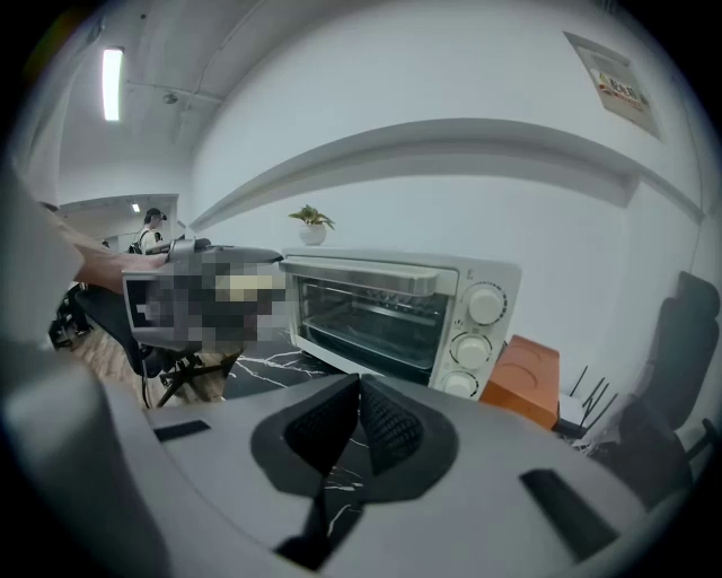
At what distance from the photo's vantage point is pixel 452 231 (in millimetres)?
638

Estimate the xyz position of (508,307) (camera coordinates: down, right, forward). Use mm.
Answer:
(20, 165, 160)

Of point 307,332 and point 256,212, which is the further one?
point 256,212

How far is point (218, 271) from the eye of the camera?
0.514ft

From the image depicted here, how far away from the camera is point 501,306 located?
0.159 meters

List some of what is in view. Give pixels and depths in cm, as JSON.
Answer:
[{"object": "oven", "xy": [395, 311], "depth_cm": 25.2}]

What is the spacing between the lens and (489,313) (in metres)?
0.162

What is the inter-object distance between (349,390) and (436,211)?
29.51 inches

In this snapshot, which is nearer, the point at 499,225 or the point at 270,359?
the point at 270,359

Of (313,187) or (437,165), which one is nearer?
(437,165)

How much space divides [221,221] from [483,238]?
8.291 ft

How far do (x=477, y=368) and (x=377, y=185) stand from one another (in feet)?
2.695

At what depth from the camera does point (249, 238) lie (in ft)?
4.437

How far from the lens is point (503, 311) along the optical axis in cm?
16.3

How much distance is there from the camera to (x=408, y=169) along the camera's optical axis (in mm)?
654

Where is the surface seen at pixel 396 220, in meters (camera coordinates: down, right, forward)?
(-0.318, 0.151, 0.738)

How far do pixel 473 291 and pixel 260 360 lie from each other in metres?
0.472

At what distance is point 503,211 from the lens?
522 mm
